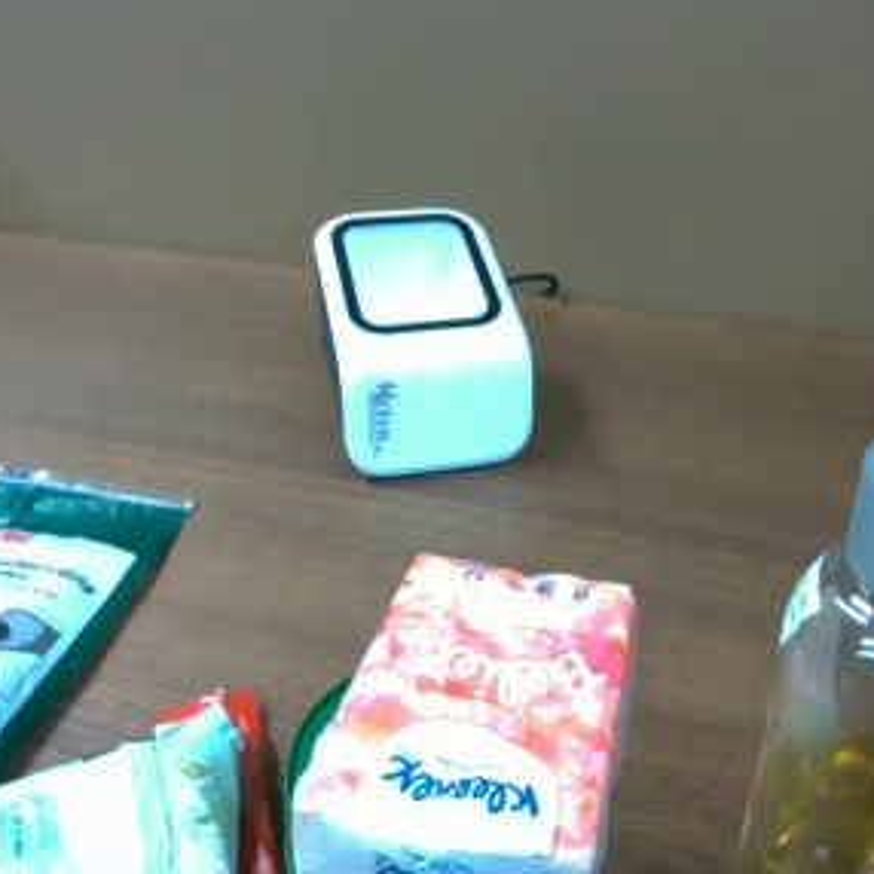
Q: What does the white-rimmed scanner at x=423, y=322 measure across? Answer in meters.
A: 0.089 meters.
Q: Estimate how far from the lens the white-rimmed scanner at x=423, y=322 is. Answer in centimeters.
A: 45.6 centimeters.
